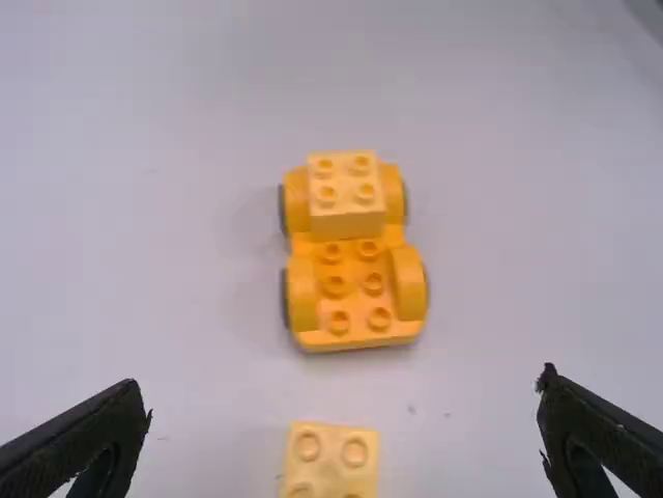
how far the surface at (x=542, y=122) from the small block located at (x=332, y=462)
(in cm) A rough figure will do. Say it as you would aloud. twenty-four centimetres
Pick the nearer of the surface at (x=573, y=199) and the small block located at (x=332, y=462). the small block located at (x=332, y=462)
how far is the surface at (x=140, y=266) from the wheeled car located at (x=352, y=250) in real life
(in cm) A rough figure will do. Say it as you would aloud. eleven centimetres
distance from camera to the wheeled car located at (x=352, y=250)? (in cm) A rough figure will do. Say it as you would aloud. eighteen centimetres
Out of the surface at (x=227, y=238) and the surface at (x=35, y=103), which one is the farther away? the surface at (x=35, y=103)
How long would a straight line from the surface at (x=573, y=350) to the surface at (x=573, y=199) be? (in cm) A rough figure will do. Say it as you would aloud. nine centimetres
Tell me how far into the scene the surface at (x=276, y=245) sits, measured from the camera. (in cm) A rough figure will do. Say it as you would aloud. twenty-one centimetres
Could you figure out which of the surface at (x=573, y=350) and the surface at (x=542, y=122) is farther away? the surface at (x=542, y=122)
